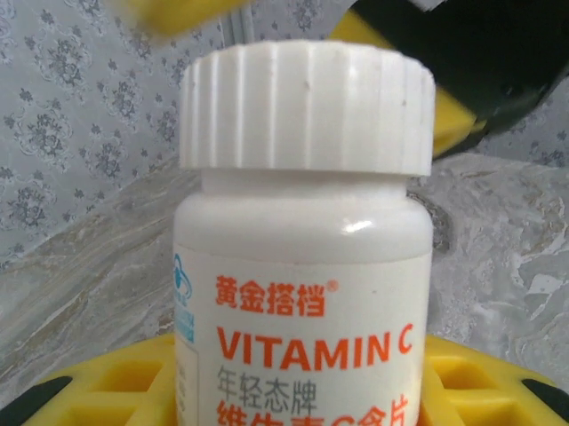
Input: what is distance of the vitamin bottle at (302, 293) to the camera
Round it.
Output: Approximately 5 centimeters.
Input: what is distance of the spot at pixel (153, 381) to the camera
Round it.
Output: Approximately 6 centimeters.
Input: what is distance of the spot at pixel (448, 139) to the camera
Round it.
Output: Approximately 11 centimeters.
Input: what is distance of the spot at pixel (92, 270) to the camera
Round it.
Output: Approximately 36 centimeters.
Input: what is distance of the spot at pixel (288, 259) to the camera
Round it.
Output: Approximately 5 centimeters.
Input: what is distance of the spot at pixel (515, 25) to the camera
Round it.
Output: Approximately 9 centimeters.
